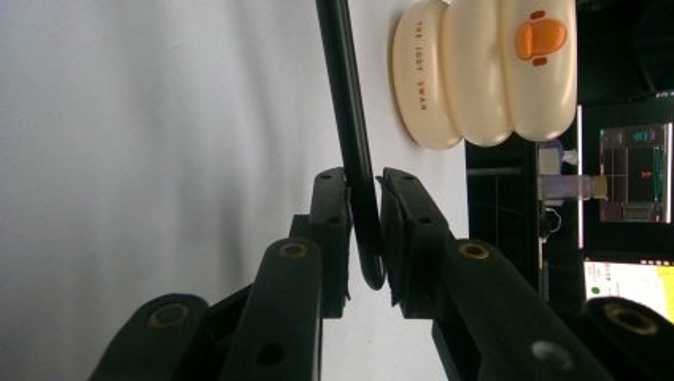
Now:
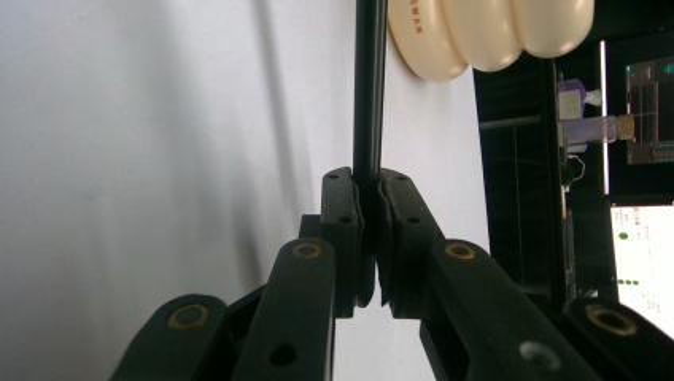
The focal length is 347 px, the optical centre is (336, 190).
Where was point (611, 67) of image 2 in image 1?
[586, 130]
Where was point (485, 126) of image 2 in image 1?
[471, 172]
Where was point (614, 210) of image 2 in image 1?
[587, 264]
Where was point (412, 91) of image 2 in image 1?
[411, 154]
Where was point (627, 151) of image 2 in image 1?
[600, 209]
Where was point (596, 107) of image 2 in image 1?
[573, 166]
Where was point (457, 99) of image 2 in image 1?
[449, 158]
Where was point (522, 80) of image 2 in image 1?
hidden
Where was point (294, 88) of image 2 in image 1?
[313, 159]
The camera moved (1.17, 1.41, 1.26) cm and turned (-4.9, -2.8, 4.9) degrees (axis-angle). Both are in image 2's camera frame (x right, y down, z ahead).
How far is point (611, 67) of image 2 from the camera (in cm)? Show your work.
In image 1: (586, 130)
Lens distortion: small
Corrected for the turn = (586, 130) rotated by (4.9, 2.8, -4.9) degrees = (611, 73)
Disparity in y = 73 - 67 = 6 px, too small to triangulate
Depth by eye ~ 129.4 cm
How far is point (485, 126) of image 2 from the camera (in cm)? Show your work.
In image 1: (471, 172)
Lens distortion: small
Corrected for the turn = (471, 172) rotated by (4.9, 2.8, -4.9) degrees = (489, 129)
Disparity in x = 489 - 485 = 4 px, too small to triangulate
Depth by eye ~ 157.2 cm
